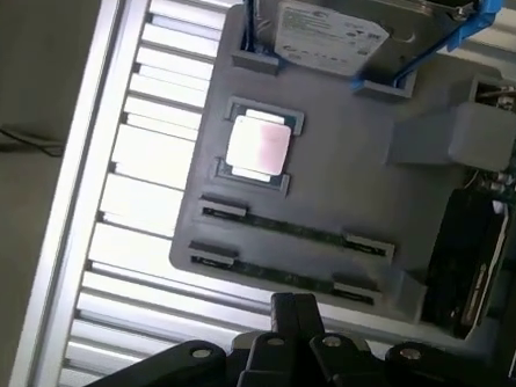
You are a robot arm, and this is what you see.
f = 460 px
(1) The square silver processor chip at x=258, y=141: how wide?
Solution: 4 centimetres
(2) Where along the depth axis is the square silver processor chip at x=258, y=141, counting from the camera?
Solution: 33 centimetres
